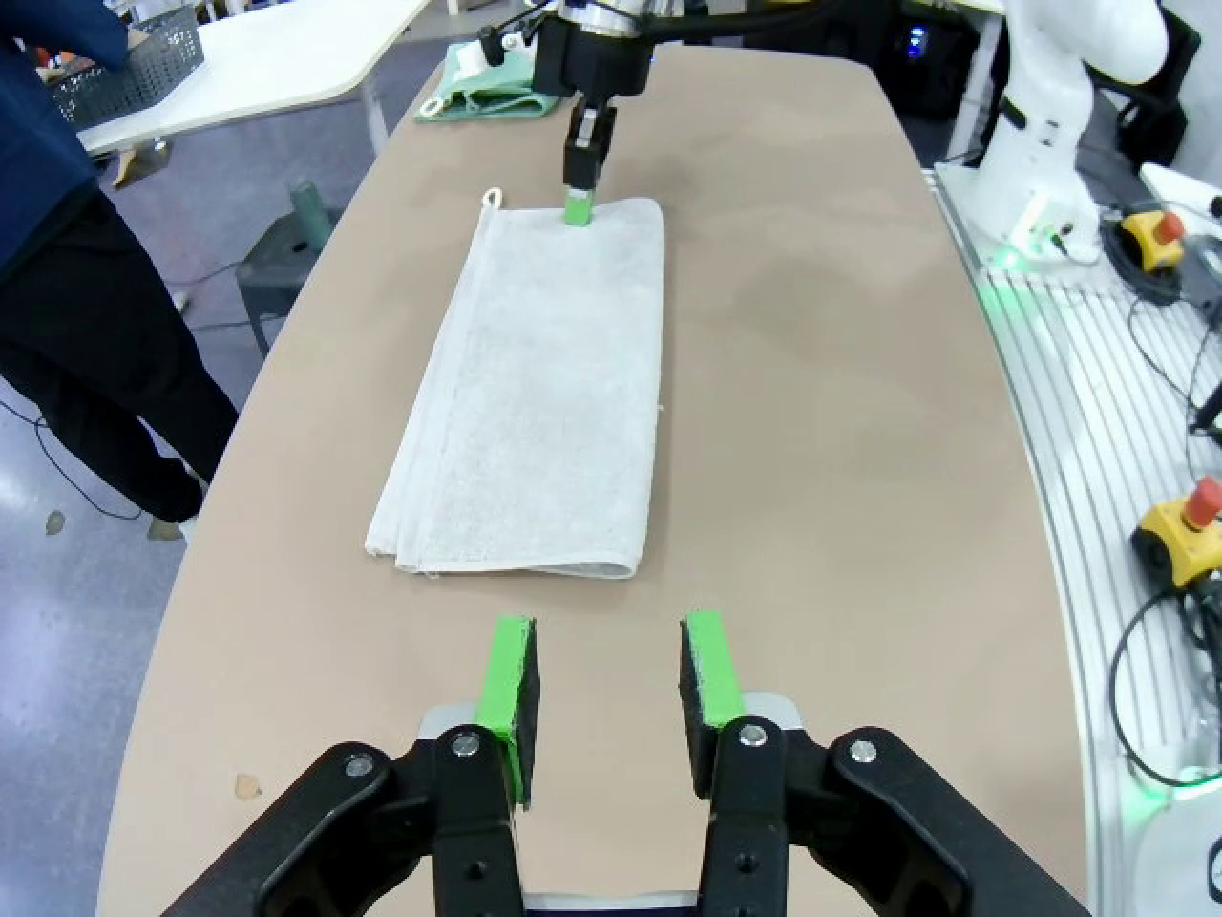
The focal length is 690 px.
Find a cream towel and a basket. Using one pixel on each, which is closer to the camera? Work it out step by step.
Cream towel: pixel (545, 365), depth ≈ 50.3 cm
Basket: pixel (144, 46), depth ≈ 88.6 cm
Compare the depths: 50.3 < 88.6
Closer: cream towel
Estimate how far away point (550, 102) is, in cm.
71.4
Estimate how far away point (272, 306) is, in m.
1.353
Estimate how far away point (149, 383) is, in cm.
93.2
